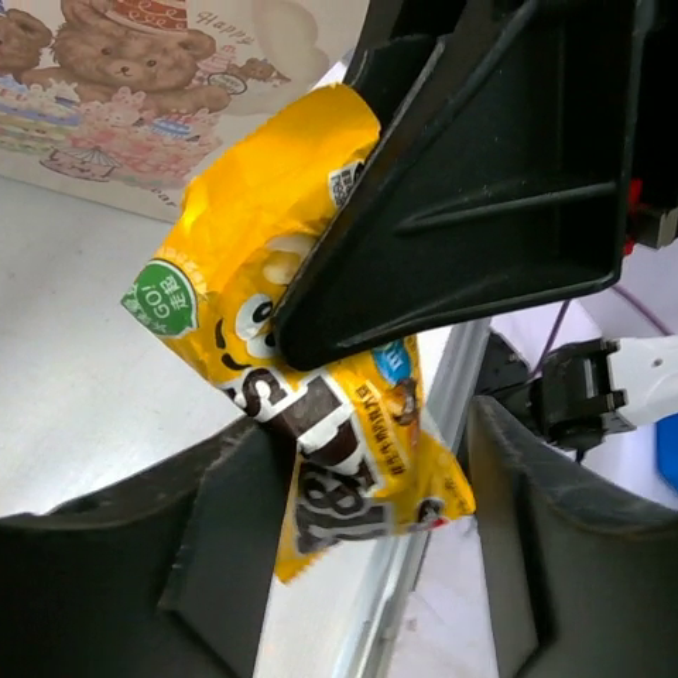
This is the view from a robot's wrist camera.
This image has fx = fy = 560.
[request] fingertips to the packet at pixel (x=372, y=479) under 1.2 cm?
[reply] no
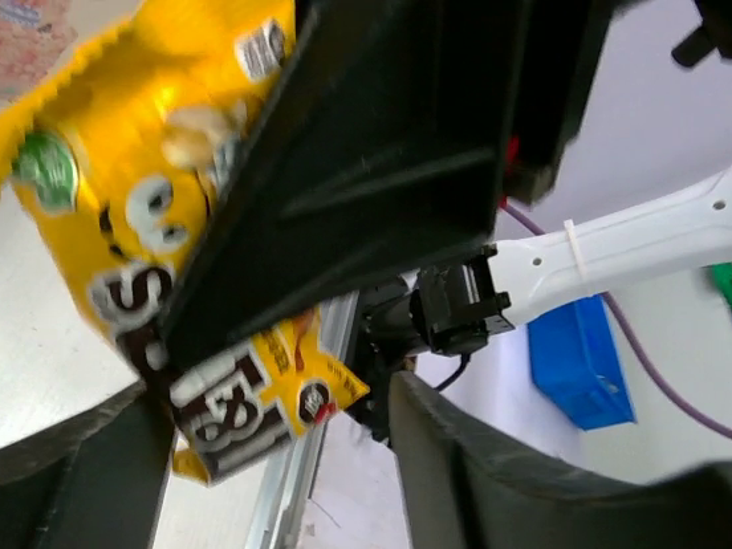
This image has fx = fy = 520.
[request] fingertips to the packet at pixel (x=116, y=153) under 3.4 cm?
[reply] no
